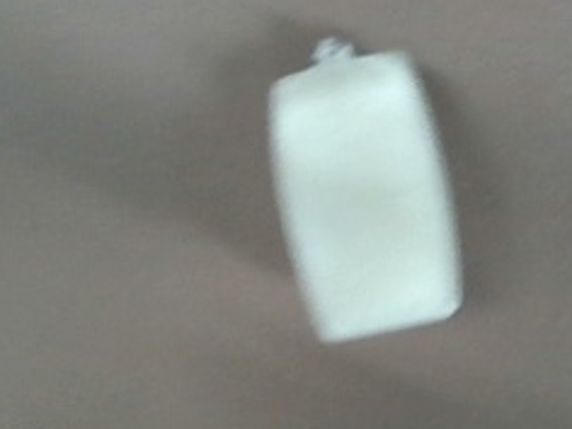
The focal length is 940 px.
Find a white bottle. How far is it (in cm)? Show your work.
Pixel: (367, 195)
Edge pixels: (330, 36), (393, 330)
Apparent size = √((393 - 330)² + (330 - 36)²) = 301 px
Physical size ≈ 7.6 cm
Distance from the camera = focal length · physical size / apparent size = 940 · 7.6 / 301 = 23.7 cm
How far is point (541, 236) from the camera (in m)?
0.256
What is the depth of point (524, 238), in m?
0.255
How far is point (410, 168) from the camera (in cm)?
21.7
